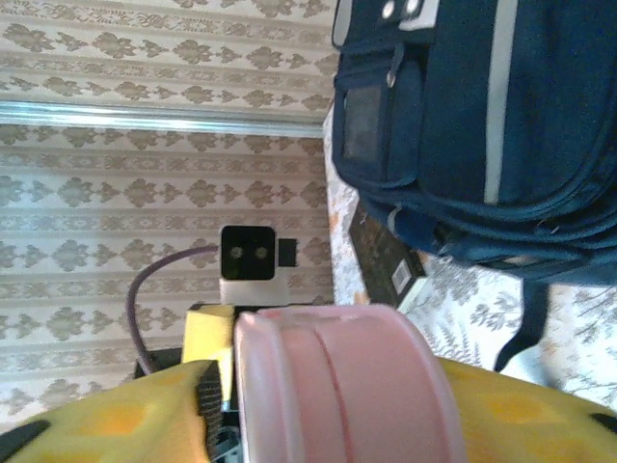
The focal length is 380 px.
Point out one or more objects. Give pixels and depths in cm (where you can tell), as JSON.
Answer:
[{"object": "case", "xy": [338, 385]}, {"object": "bag", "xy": [483, 125], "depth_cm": 23.6}]

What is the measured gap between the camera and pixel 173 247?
847 mm

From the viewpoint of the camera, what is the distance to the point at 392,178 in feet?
1.148

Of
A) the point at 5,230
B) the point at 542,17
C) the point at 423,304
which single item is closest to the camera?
the point at 542,17

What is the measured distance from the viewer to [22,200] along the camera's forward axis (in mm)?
799

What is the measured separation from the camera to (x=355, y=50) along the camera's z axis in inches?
15.86

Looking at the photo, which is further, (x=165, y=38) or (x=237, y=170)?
(x=237, y=170)

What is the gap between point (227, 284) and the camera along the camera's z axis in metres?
0.270

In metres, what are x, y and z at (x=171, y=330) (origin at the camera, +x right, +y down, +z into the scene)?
(-0.303, 0.214, 0.810)

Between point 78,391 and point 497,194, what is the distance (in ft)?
2.794

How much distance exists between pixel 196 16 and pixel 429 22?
0.462m

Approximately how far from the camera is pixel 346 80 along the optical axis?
17.06 inches

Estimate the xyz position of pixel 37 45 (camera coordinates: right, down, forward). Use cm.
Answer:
(-48.4, -32.7, 65.7)

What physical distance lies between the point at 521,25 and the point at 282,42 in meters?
0.572

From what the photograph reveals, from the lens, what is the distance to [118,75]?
75.1 cm

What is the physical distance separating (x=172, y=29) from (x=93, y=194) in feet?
1.348

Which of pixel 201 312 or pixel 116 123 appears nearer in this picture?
pixel 201 312

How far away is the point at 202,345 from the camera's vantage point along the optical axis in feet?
0.621
